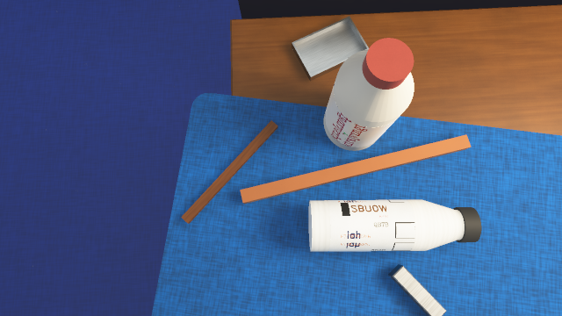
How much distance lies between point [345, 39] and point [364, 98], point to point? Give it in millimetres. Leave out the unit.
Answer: 149
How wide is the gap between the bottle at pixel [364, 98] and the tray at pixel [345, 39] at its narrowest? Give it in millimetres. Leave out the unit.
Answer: 28
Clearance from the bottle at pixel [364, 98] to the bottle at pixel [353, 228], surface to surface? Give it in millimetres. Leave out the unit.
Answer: 49
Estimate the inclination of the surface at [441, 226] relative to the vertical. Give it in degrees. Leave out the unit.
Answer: 71
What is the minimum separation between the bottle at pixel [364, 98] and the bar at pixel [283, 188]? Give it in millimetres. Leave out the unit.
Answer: 11
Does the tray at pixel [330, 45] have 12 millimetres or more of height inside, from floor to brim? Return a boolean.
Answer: False
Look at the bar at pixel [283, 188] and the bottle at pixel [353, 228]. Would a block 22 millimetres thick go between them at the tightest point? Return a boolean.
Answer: False
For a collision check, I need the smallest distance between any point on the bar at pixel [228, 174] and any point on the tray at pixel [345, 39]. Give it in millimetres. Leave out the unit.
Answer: 58
